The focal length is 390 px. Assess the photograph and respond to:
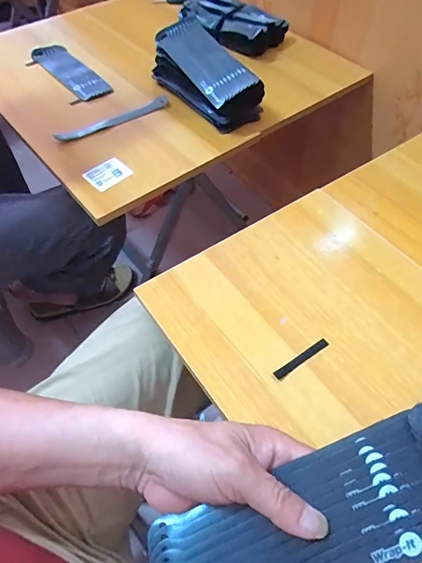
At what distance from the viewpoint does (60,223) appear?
594mm

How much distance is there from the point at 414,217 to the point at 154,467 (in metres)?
0.457

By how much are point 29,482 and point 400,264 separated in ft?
1.414

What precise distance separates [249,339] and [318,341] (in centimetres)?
7.3

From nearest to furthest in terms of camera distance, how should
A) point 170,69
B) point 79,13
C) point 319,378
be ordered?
point 319,378, point 170,69, point 79,13

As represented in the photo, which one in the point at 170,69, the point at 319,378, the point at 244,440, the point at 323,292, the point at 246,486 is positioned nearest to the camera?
the point at 246,486

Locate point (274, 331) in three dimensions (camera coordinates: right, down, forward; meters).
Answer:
(0.069, 0.054, 0.426)

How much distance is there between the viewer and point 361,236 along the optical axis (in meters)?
0.484

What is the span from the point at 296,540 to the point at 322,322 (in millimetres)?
229

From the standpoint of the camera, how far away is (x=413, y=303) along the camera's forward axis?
445mm

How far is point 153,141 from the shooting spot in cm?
64.1

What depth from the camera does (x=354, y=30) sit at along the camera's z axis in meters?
0.703

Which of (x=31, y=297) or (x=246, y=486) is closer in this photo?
(x=246, y=486)

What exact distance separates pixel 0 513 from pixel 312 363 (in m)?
0.328

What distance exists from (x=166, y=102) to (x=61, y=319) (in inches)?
23.76

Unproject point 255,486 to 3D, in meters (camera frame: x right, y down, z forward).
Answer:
(0.027, 0.125, 0.240)

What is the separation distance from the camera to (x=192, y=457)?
0.247m

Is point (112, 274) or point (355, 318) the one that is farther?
point (112, 274)

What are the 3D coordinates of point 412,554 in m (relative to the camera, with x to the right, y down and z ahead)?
(0.119, 0.161, 0.232)

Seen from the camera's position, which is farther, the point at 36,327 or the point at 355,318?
the point at 36,327

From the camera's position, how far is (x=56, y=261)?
620 millimetres

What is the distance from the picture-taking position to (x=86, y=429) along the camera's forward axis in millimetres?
280

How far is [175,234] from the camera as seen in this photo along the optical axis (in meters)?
0.988
